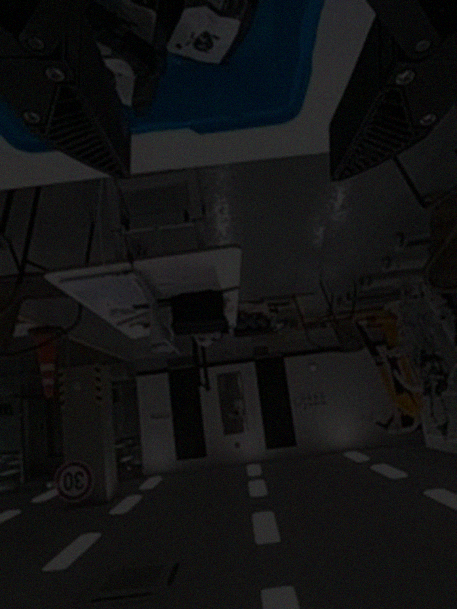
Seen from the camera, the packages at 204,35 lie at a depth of 1.3 ft.
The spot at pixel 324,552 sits 12.6 ft from the camera.
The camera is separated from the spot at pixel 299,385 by 27.1 ft.
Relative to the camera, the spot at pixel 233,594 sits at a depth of 10.7 ft.
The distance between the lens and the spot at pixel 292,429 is 26.7 ft.
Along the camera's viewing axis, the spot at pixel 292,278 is 13.6 ft out.
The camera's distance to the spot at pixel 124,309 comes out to 5.5 ft.
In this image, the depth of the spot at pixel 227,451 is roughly 26.8 ft.
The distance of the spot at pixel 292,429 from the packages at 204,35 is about 27.3 ft.
